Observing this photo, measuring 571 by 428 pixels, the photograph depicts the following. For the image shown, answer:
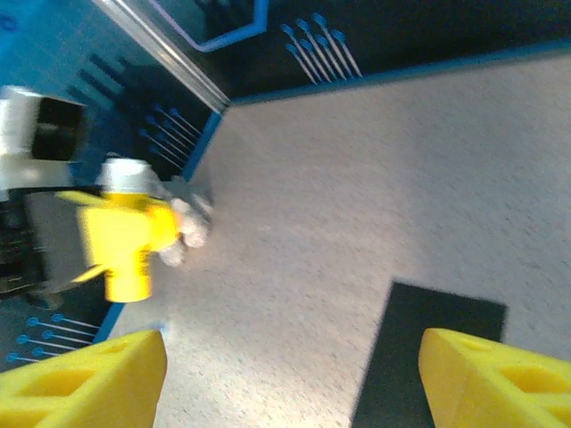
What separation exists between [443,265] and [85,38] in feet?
2.616

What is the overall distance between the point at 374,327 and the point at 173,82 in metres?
0.754

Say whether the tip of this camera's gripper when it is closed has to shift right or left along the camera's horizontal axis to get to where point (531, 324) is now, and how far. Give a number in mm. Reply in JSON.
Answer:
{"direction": "right", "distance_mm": 235}

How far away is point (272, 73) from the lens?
77.5 centimetres

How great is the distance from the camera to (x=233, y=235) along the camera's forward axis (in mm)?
657

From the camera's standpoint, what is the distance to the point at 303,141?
2.177 ft

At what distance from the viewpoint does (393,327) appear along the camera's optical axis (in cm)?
40.9

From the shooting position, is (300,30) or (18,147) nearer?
(18,147)

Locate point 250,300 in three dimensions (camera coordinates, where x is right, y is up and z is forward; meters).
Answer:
(-0.058, -0.132, 0.560)

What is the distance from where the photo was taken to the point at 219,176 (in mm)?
783

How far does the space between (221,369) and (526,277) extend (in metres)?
0.422

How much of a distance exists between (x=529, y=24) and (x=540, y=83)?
0.090 m

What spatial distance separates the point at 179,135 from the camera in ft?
2.940

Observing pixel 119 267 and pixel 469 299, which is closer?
pixel 119 267

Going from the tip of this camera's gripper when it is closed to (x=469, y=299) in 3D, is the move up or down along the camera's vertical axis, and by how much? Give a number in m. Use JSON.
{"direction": "down", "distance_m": 0.054}

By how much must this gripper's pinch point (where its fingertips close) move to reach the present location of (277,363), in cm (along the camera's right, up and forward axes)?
(-1.4, -16.5, 38.4)

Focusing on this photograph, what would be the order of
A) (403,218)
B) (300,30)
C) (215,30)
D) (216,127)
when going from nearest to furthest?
(403,218), (300,30), (215,30), (216,127)

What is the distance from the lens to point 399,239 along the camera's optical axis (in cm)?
45.7

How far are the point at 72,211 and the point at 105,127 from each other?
2.175ft

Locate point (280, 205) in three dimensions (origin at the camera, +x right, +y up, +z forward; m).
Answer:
(-0.011, 0.021, 0.619)

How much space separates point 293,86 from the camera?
2.572 ft

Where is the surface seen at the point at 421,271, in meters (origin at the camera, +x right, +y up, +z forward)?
(0.163, -0.065, 0.420)

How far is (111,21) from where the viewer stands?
748mm

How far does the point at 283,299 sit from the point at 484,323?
26.7 cm

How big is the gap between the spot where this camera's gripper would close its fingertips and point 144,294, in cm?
16.8

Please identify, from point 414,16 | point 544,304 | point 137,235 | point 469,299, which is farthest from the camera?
point 414,16
